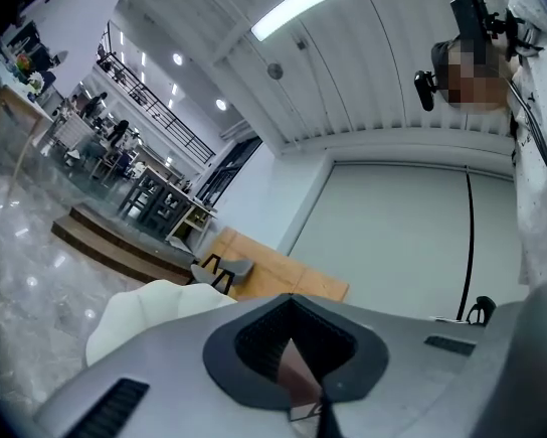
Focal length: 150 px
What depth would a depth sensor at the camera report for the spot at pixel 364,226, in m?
1.30 meters
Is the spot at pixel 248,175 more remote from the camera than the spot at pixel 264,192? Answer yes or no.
yes
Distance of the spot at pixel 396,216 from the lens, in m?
1.14 meters
